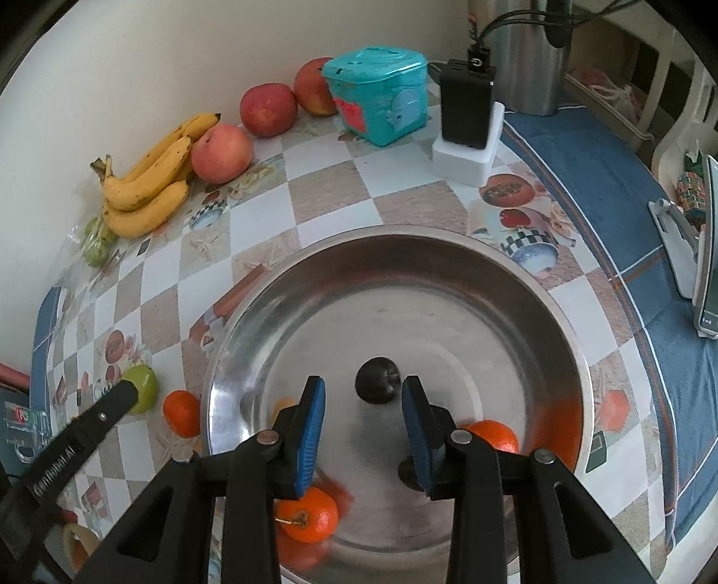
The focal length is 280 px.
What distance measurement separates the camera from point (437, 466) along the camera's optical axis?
0.210 feet

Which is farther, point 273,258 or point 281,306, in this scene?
point 273,258

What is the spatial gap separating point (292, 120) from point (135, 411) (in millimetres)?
358

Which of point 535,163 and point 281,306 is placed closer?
point 281,306

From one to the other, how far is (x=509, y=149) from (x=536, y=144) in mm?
39

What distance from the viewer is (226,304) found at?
0.22 m

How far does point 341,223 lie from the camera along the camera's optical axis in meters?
0.22

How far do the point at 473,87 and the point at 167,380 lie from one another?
337mm

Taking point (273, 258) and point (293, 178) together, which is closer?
point (273, 258)

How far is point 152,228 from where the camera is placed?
287 mm

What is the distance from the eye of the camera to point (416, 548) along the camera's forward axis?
0.12 metres

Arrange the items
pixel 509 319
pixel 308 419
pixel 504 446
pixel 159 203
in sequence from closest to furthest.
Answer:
pixel 308 419 < pixel 504 446 < pixel 509 319 < pixel 159 203

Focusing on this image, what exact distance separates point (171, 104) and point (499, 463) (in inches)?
19.49

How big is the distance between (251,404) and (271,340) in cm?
4.8

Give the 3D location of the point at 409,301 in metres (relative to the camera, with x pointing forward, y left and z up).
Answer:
(0.185, -0.033, -0.006)

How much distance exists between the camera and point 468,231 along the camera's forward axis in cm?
19.9

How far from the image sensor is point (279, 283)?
6.98 inches

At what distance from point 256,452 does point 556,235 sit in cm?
23.7

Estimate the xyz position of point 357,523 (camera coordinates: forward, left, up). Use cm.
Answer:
(13.4, 0.1, -14.5)

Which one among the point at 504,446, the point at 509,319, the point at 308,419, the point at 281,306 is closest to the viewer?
the point at 308,419

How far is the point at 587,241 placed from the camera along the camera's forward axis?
0.570 feet

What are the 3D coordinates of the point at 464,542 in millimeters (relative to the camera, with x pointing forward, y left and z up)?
(36, -21, -49)

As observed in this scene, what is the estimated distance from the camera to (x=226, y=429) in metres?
0.16
